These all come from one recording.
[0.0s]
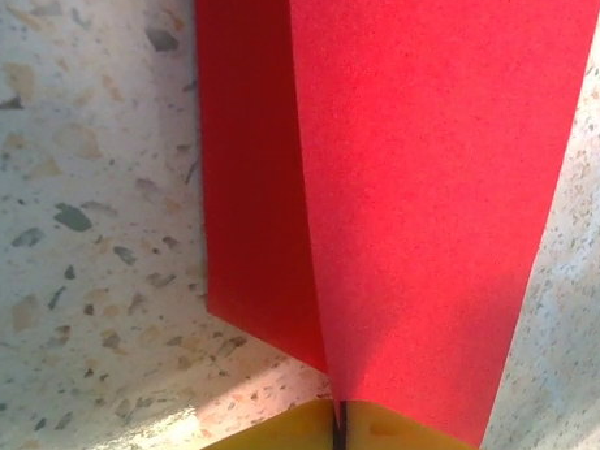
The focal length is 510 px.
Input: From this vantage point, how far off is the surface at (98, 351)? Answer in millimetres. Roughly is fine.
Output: 80 millimeters
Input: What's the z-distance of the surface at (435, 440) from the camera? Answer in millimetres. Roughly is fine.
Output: 71 millimeters
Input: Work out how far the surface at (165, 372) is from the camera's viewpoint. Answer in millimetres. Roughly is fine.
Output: 89 millimeters
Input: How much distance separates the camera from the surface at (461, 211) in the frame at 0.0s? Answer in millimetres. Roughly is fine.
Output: 116 millimeters
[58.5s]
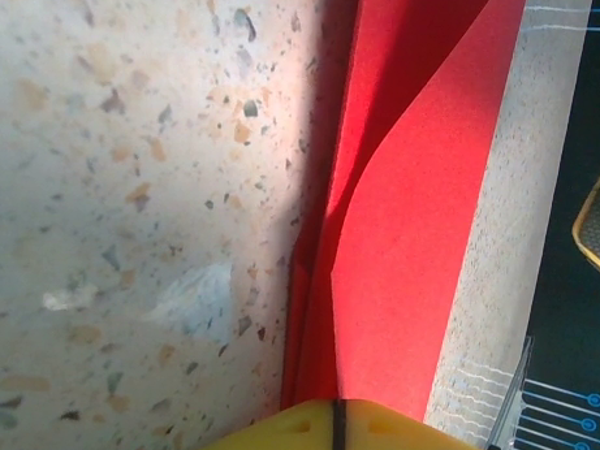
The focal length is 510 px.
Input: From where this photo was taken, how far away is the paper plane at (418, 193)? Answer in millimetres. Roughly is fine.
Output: 116 millimeters
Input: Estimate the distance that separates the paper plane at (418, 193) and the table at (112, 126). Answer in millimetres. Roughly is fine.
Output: 79 millimeters
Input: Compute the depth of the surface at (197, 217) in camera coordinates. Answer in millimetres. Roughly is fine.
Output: 65 millimeters
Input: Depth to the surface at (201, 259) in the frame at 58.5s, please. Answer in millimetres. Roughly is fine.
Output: 67 millimeters
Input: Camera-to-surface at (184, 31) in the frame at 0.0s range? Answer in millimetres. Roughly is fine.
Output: 69 millimeters
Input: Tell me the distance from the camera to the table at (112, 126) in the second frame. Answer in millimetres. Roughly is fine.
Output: 52 millimeters
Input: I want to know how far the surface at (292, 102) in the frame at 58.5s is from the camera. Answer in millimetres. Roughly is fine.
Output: 77 millimeters
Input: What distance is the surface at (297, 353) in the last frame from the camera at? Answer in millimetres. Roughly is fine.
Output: 90 millimeters
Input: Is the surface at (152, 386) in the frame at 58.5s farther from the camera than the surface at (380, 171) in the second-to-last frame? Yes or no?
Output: no
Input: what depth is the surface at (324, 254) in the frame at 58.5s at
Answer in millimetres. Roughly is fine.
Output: 87 millimeters
